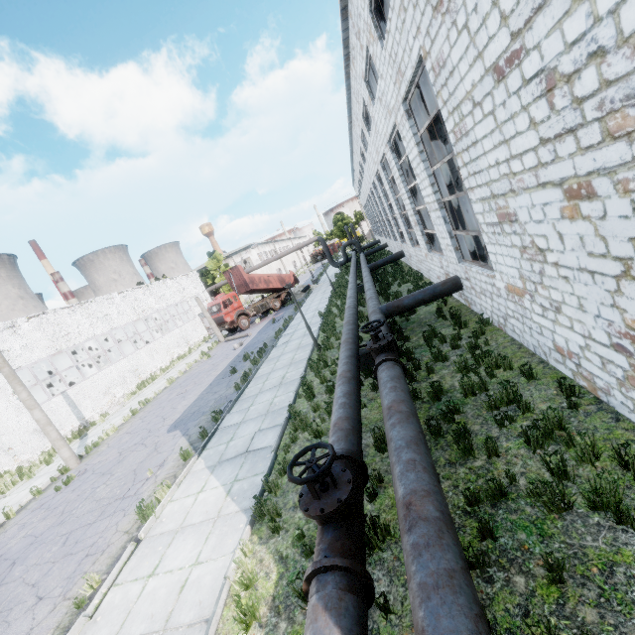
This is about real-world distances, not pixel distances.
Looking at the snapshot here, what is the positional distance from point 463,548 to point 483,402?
2792 millimetres

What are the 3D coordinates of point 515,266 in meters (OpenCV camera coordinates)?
(3.99, -1.03, 6.40)

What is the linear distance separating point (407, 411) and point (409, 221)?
1636 cm

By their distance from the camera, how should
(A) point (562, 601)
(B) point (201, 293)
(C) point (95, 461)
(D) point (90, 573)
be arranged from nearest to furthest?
(A) point (562, 601), (D) point (90, 573), (C) point (95, 461), (B) point (201, 293)

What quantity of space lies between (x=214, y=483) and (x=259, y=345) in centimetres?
1321

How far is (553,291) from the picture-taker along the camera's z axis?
5.38 meters

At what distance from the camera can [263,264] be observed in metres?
40.7

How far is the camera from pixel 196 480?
8.54m

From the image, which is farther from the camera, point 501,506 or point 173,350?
point 173,350

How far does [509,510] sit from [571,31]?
552cm

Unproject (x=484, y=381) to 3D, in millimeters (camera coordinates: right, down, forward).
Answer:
(3493, 1337, 6633)

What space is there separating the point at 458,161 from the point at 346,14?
8544mm

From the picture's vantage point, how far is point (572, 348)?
5512mm

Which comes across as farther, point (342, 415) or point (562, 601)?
point (342, 415)

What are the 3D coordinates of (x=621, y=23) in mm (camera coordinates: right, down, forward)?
(2507, -2425, 2617)

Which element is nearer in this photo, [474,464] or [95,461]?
[474,464]

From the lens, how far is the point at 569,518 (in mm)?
3887

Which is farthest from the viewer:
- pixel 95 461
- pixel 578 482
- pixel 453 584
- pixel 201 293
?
pixel 201 293

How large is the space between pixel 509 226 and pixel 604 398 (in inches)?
130

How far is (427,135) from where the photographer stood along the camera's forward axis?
10.1 meters

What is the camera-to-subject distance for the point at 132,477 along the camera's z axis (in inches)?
414

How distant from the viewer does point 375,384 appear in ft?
28.7

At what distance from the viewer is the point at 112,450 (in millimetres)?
14016
